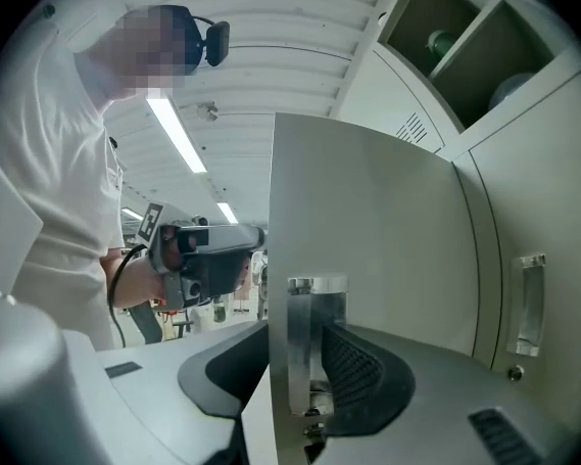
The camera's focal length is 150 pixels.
(1) What's the distance from my viewpoint to the door panel at (383, 236)? No need to be exact.
Solution: 0.10 meters.
(2) Work out how far the surface at (161, 164) is from the camera's viewpoint. No need to be exact.
Solution: 1.98 meters.
(3) For the surface at (182, 197) and the surface at (275, 237), how much farther from the camera is the first? No need to be exact.
Solution: 2.97 meters.
(4) how far the surface at (182, 197) from the metal handle at (306, 338)
No need to be exact.
Solution: 3.95 meters.
(5) How far does the camera sit from the surface at (400, 259)? No need to be exact.
Solution: 0.09 meters.
